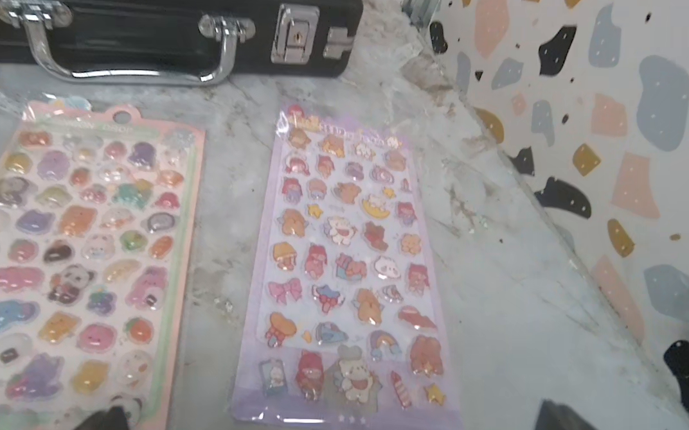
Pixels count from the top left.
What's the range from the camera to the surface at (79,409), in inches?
6.0 in.
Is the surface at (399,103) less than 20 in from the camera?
Yes.
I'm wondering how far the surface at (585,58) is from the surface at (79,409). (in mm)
388 mm.
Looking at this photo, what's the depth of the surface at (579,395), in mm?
218 mm.
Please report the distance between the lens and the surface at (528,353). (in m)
0.225 m.
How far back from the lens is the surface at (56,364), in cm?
15.8 cm.
